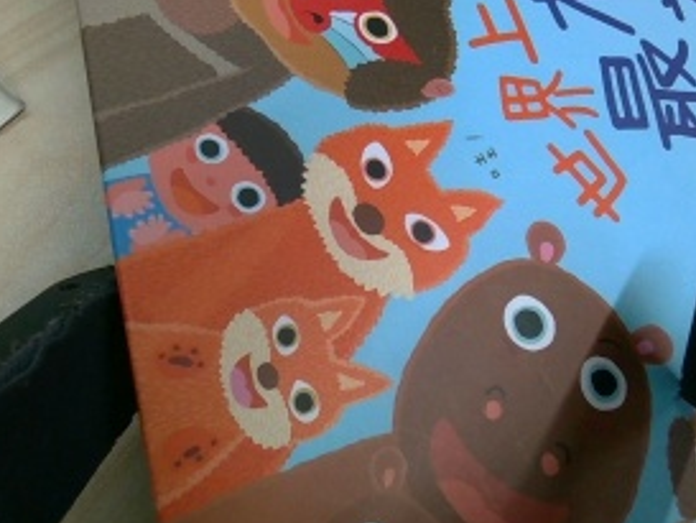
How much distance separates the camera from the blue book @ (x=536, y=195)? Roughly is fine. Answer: about 9 centimetres
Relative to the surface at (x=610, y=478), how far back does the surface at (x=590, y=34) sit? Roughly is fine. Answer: about 2 centimetres
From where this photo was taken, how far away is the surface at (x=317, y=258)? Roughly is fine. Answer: about 8 centimetres
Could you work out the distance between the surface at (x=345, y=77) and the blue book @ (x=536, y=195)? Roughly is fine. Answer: about 4 centimetres
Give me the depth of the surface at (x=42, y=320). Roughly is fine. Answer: about 7 centimetres
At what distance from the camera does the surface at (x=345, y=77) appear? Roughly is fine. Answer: about 9 centimetres
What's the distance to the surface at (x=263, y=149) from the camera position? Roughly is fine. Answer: about 8 centimetres
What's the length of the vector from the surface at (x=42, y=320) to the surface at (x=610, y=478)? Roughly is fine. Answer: about 8 centimetres
